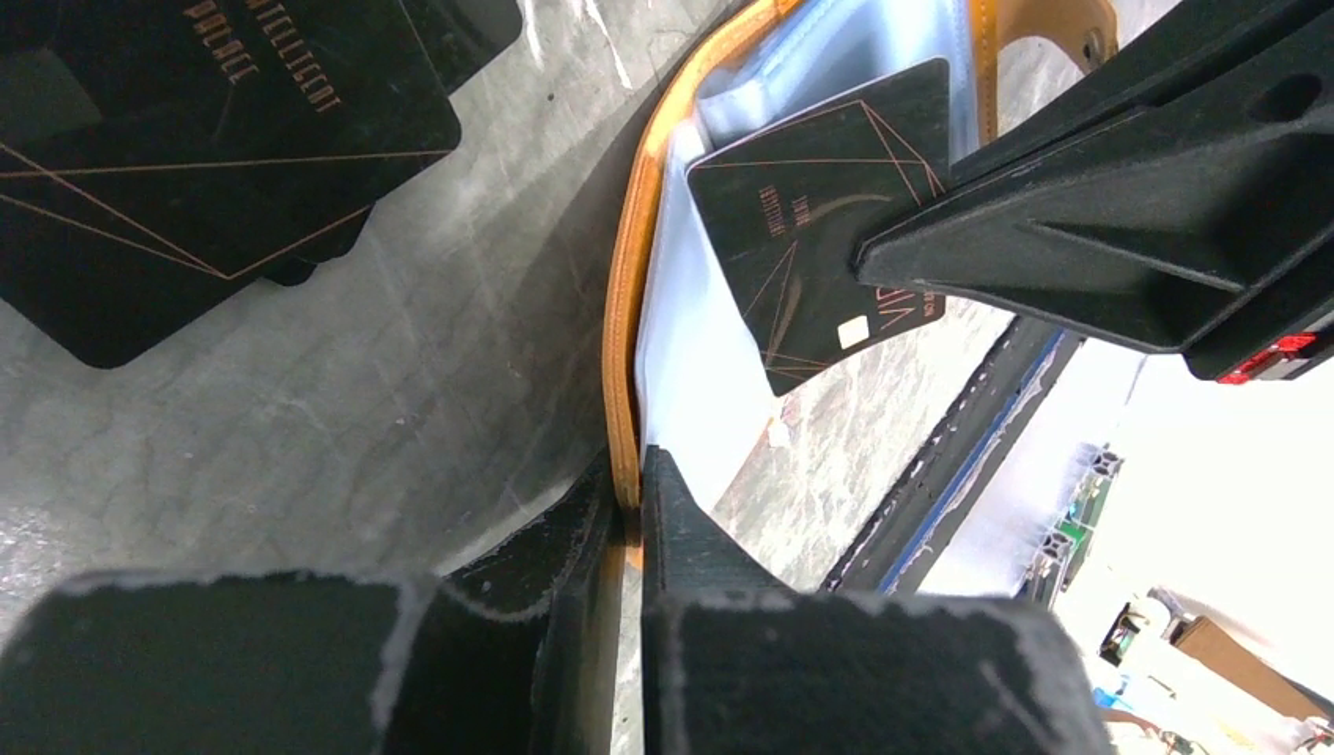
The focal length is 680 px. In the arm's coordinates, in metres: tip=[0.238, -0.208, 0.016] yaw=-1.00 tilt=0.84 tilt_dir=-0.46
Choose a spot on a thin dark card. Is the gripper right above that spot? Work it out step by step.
Thin dark card: pixel (840, 169)
Where the gripper would land: (608, 442)
Gap right in the picture ≈ 0.049 m
Gap up in the picture ≈ 0.059 m
Picture right, in the arm's axes = (cos(yaw), sin(yaw)) = (cos(-1.00), sin(-1.00)) = (0.540, -0.841)
Picture up, in the arm's axes = (-sin(yaw), cos(yaw)) = (0.841, 0.540)
Move = gap right · picture right + gap up · picture up = 0.049 · (0.540, -0.841) + 0.059 · (0.841, 0.540) = (0.076, -0.009) m
Target = tip + move = (0.238, -0.208) + (0.076, -0.009) = (0.314, -0.217) m
Distance to move = √(0.076² + (-0.009)²) = 0.077 m
Lined up (within 0.02 m)? 0.077 ≥ 0.02, so no
